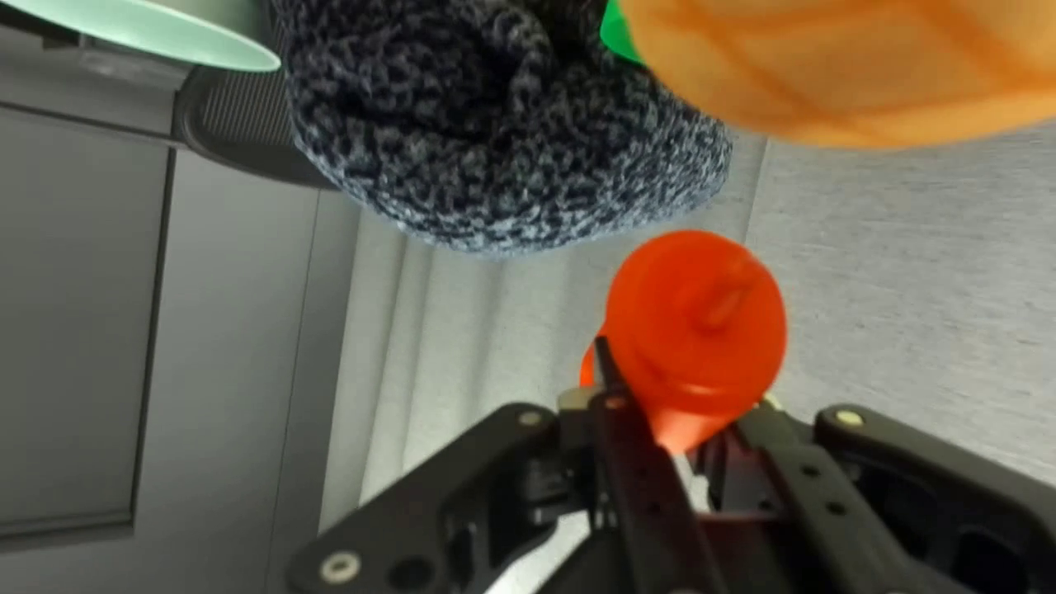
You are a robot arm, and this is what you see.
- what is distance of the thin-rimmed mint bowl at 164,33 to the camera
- roughly 44.0 cm
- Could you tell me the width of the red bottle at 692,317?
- roughly 3.5 cm
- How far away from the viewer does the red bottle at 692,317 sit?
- roughly 11.8 cm
